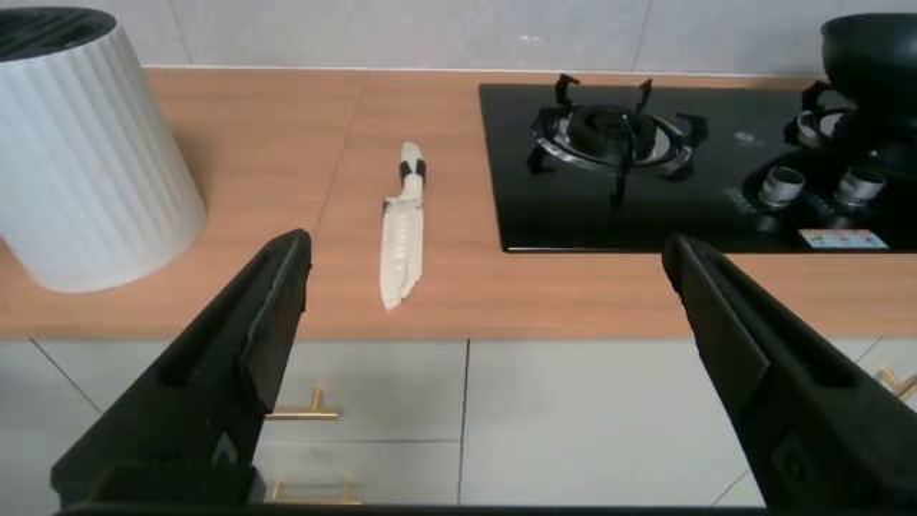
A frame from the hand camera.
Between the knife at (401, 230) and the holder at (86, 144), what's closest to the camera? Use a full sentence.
Out of the knife at (401, 230) and the holder at (86, 144), closest to the camera is the holder.
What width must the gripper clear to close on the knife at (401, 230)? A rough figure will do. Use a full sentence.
The width across the knife at (401, 230) works out to 0.04m.
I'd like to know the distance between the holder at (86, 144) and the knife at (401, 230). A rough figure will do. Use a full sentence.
In the real scene, the holder at (86, 144) and the knife at (401, 230) are separated by 0.26m, point to point.
